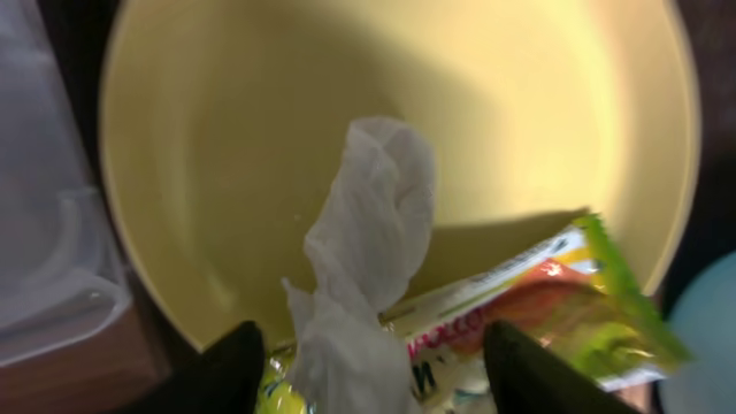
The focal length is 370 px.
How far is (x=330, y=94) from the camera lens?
0.128 meters

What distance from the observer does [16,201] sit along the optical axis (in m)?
0.111

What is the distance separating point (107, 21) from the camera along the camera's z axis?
112 mm

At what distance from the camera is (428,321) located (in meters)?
0.120

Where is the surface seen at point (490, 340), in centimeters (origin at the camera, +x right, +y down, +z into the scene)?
(2.8, 3.1, 8.7)

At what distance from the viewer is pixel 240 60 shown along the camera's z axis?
4.89 inches

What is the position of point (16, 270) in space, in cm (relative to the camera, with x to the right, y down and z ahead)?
(-10.5, 1.9, 10.9)

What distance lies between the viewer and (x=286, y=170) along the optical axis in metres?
0.127

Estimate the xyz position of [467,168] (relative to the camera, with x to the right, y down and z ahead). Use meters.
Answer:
(0.034, -0.014, 0.134)

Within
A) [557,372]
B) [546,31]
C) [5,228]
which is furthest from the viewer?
[546,31]

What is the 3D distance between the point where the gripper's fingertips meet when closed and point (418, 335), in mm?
30

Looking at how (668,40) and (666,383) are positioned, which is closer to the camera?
(668,40)

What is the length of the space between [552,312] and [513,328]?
4.2cm

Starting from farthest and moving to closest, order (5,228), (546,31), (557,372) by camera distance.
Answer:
(546,31)
(5,228)
(557,372)

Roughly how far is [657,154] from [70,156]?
7.45 inches

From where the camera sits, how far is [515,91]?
0.133 m

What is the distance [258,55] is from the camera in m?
0.125

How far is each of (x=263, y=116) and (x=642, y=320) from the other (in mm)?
138

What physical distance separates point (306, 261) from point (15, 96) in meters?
0.099

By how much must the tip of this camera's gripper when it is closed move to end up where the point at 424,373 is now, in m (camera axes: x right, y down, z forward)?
(0.018, 0.017, 0.019)

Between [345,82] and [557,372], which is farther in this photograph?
[345,82]

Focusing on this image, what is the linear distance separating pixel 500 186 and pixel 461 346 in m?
0.057

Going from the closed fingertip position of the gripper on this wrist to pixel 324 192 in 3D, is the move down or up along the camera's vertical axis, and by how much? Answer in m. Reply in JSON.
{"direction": "up", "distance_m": 0.039}

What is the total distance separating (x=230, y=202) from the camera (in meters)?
0.126

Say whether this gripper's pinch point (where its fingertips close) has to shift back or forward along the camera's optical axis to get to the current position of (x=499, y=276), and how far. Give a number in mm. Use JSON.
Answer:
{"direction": "forward", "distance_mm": 27}

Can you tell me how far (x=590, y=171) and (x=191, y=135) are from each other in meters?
0.139
